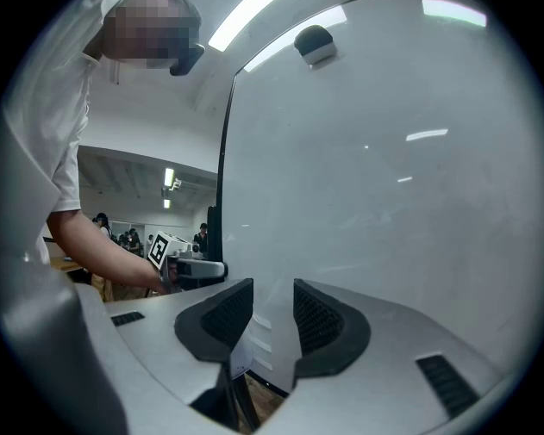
The distance between the lens and the point at 183,158 is 1.595 m.
In this image, the depth of the point at 190,129 is roughly 1.680 m.
The estimated distance from the point at 270,133 to the point at 183,158 is 2.062 m.
Of the two, the point at 165,216 and the point at 270,133, the one nearest the camera is the point at 270,133.
The point at 273,170 has a depth from the camera of 0.152 m.
